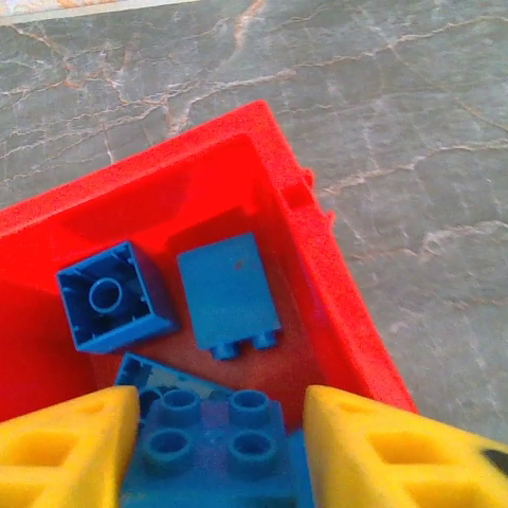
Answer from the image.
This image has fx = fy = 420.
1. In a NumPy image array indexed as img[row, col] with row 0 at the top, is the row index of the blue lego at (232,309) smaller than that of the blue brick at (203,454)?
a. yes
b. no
a. yes
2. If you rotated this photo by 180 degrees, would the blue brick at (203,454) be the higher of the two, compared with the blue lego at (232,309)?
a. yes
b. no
a. yes
